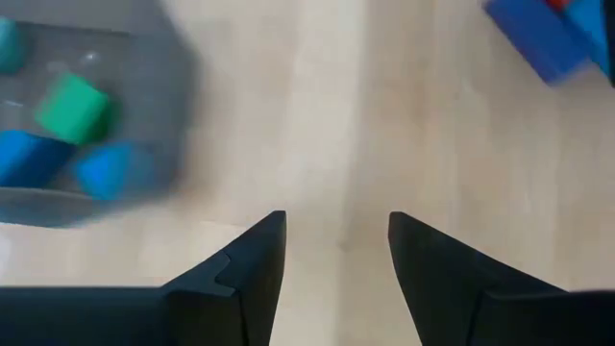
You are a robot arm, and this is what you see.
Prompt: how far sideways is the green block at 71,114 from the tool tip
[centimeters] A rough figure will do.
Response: left 17 centimeters

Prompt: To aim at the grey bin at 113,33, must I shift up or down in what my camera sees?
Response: up

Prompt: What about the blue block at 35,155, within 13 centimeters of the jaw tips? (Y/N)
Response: N

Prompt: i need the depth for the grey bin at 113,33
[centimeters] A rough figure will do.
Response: 22 centimeters

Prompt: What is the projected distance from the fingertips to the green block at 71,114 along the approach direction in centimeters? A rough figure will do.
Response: 11 centimeters

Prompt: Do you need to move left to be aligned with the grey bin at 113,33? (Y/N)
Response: Y

